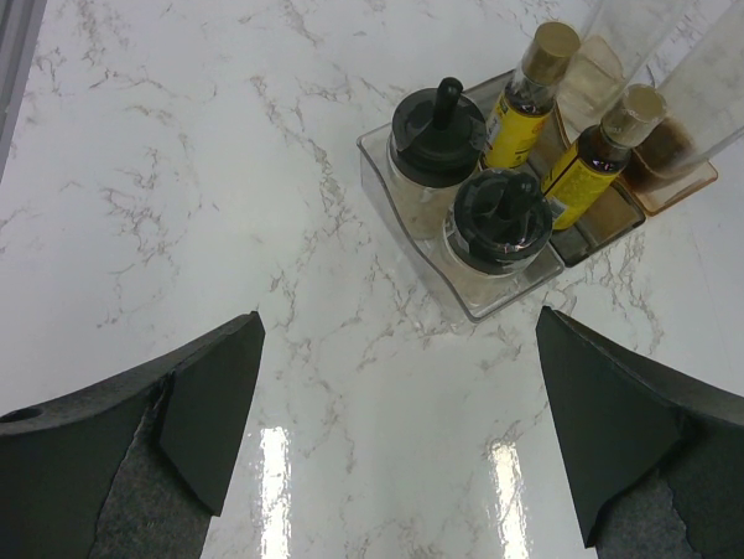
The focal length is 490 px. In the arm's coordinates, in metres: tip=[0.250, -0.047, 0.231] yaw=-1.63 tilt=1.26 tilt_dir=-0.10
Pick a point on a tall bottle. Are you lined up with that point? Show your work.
Tall bottle: pixel (645, 0)
Where the gripper would land if lowered vertically: (369, 402)
Gap right in the image ≈ 0.166 m
Gap up in the image ≈ 0.233 m
Image right, in the arm's axes = (cos(yaw), sin(yaw)) = (cos(-1.63), sin(-1.63)) = (-0.059, -0.998)
Image up, in the arm's axes = (-sin(yaw), cos(yaw)) = (0.998, -0.059)
Move = gap right × image right + gap up × image up = 0.166 × (-0.059, -0.998) + 0.233 × (0.998, -0.059) = (0.223, -0.179) m
New position = tip + move = (0.250, -0.047) + (0.223, -0.179) = (0.473, -0.226) m
Distance to move = √(0.223² + (-0.179)²) = 0.286 m
Lined up (within 0.02 m)? 0.286 ≥ 0.02, so no
